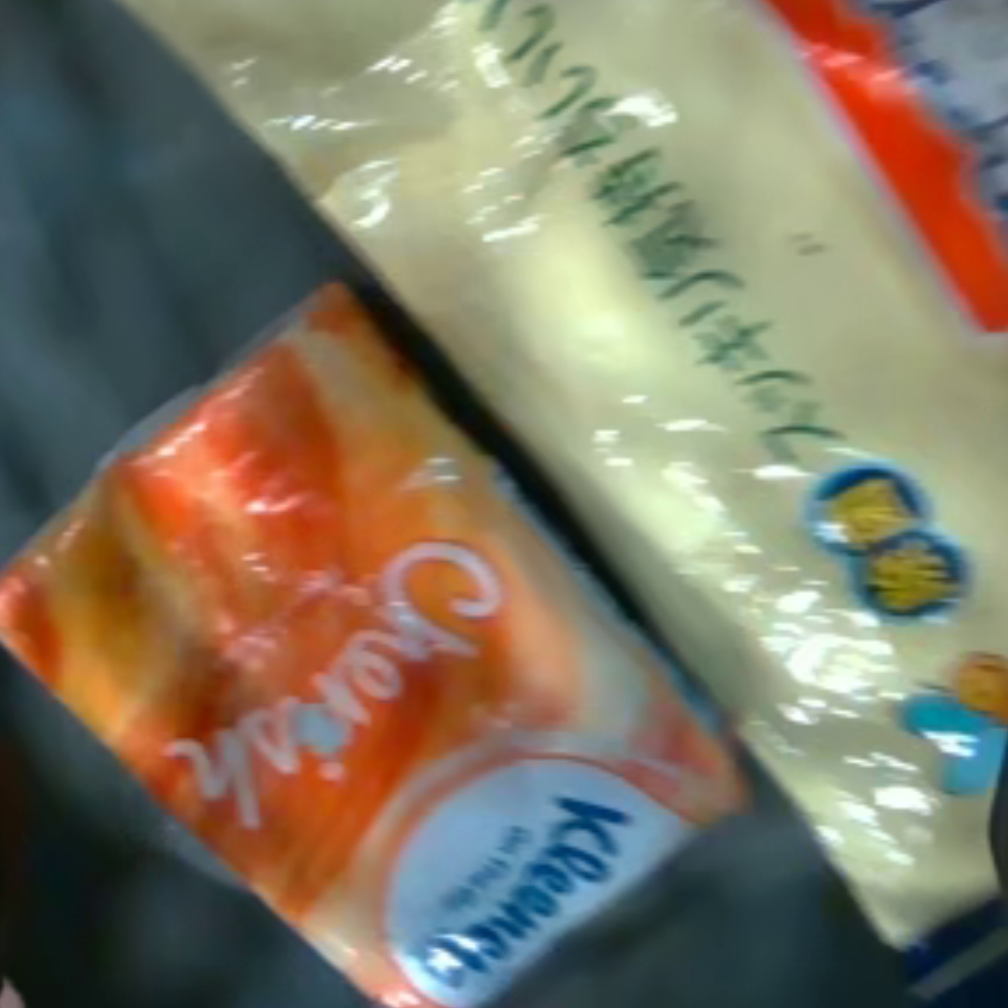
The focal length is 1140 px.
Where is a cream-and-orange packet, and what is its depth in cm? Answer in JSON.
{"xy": [306, 614], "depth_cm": 12.7}
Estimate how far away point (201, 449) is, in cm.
12.5
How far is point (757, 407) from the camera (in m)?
0.116
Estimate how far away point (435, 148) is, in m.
0.115
